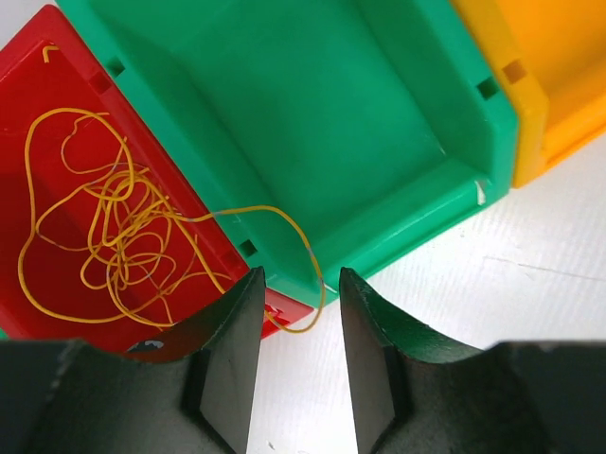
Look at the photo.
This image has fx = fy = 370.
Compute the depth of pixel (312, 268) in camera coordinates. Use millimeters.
199 millimeters, roughly.
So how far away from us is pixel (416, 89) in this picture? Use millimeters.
I'd estimate 192 millimeters.
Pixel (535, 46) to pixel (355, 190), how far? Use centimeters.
About 12.1 centimeters apart.
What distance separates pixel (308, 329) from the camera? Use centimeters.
Roughly 24.1 centimeters from the viewpoint.
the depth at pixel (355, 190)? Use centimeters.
22.2 centimeters or so.
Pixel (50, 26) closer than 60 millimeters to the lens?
No
